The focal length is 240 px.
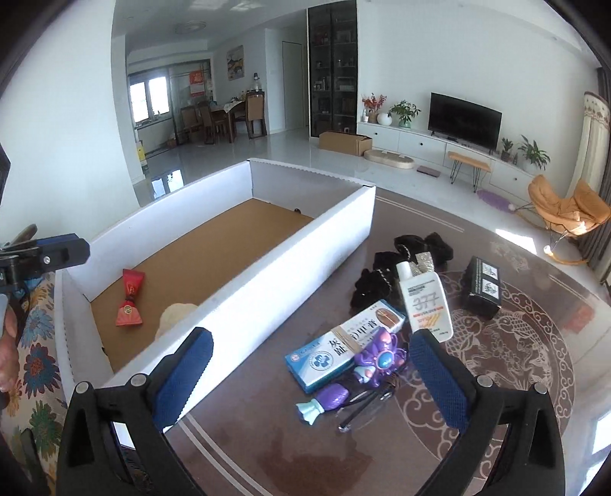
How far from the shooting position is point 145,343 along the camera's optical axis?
246 mm

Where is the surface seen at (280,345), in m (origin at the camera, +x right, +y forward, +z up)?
(-0.034, 0.259, -0.096)

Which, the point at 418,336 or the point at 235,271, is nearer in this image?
the point at 418,336

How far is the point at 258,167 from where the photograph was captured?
487mm

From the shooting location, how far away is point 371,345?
0.217 meters

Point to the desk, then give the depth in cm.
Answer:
[306, 458], 16.0 cm

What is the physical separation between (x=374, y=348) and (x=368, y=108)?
3.256m

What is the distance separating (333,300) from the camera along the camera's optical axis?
12.22 inches

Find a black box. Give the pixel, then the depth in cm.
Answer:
[483,288], 26.2 cm

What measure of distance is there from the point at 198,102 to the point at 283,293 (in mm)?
5830

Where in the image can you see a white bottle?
(423, 301)

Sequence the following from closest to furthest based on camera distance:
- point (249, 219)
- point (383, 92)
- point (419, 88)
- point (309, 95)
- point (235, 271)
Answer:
point (235, 271), point (249, 219), point (419, 88), point (383, 92), point (309, 95)

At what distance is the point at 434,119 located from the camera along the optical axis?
2108mm

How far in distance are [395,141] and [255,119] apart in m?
2.626

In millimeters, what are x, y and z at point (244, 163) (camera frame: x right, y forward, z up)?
(-147, 485, 223)

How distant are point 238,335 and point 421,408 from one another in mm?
203

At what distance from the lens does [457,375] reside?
0.218ft

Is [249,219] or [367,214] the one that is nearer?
[367,214]

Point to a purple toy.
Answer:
(376, 360)

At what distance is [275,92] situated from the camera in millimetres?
3550

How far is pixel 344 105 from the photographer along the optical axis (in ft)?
8.831

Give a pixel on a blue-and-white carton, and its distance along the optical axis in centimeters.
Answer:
(343,345), 22.7 centimeters
